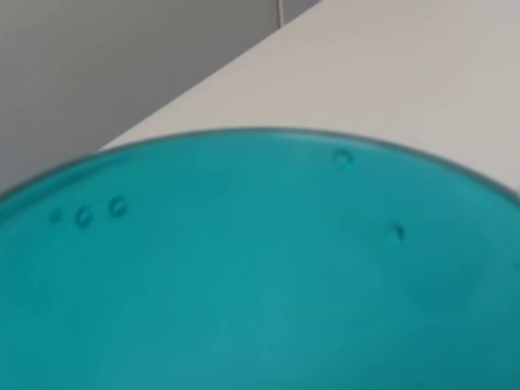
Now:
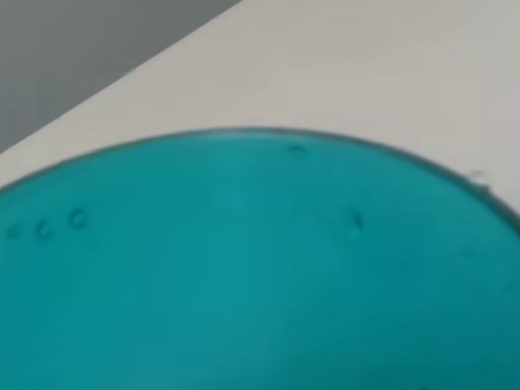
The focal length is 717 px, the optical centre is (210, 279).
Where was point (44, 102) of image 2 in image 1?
[60, 145]
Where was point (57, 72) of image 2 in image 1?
[73, 117]
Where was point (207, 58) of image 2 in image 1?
[219, 109]
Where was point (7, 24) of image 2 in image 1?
[26, 73]
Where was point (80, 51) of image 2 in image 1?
[96, 96]
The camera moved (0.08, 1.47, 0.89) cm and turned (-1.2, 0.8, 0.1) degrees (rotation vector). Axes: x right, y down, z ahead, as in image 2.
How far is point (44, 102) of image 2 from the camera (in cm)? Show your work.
Same point in image 1: (60, 145)
Lens distortion: small
With the camera's turn undone = (60, 145) rotated by (1.2, -0.8, -0.1) degrees = (49, 129)
Disparity in y = 129 - 102 = 27 px
Pixels from centre = 129 - 279 = -150 px
Depth = (focal length × move down - pixels from centre × move ahead) / disparity = (717 × 1.47 - (-150) × 0.89) / 27 = (1053.99 - (-133.5)) / 27 = 1187.49 / 27 = 44.0 cm
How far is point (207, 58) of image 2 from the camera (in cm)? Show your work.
Same point in image 1: (219, 109)
Lens distortion: small
With the camera's turn undone = (219, 109) rotated by (1.2, -0.8, -0.1) degrees = (209, 93)
Disparity in y = 93 - 58 = 35 px
Pixels from centre = 93 - 279 = -186 px
Depth = (focal length × move down - pixels from centre × move ahead) / disparity = (717 × 1.47 - (-186) × 0.89) / 35 = (1053.99 - (-165.54)) / 35 = 1219.53 / 35 = 34.8 cm
